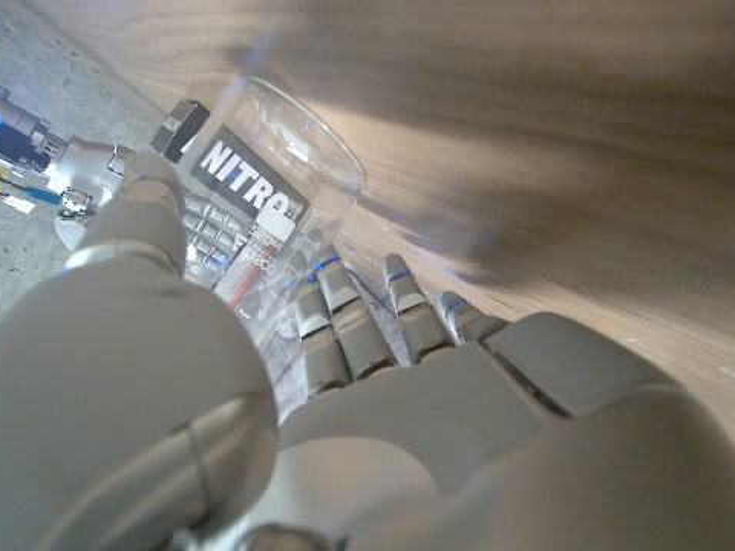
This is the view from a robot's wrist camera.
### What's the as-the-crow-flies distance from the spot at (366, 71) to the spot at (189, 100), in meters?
0.233 m

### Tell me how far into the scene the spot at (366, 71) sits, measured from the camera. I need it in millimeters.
84 mm

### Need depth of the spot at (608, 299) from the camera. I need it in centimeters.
10.8 cm

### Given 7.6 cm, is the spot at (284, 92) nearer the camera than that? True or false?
false

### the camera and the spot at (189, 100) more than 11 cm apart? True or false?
true

